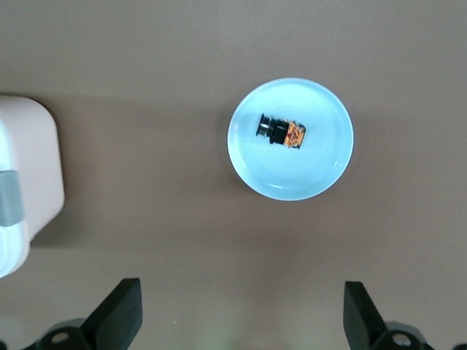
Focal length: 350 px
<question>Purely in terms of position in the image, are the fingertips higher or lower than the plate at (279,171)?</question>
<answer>lower</answer>
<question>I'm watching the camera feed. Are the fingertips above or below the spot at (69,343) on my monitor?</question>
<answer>above</answer>
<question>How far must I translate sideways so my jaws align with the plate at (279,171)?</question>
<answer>right: 3.1 cm</answer>
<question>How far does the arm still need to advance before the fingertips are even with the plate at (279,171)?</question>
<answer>37.8 cm</answer>
